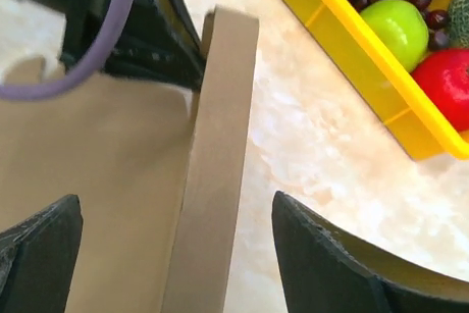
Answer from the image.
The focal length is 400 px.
**Question:** Which way should the camera turn, left or right, for the green apple to leave the frame before whatever is at the centre of the current view does?
**Answer:** Left

**Question:** Suppose you trimmed away the right half of the picture. Would most of the green apple remain?
**Answer:** No

**Question:** If the box at (152,160) were pushed sideways toward the image's middle, would it go right or left?
**Answer:** Right

**Question:** Is the box at (152,160) neither left of the centre nor in the exact middle of the photo?
**Answer:** No

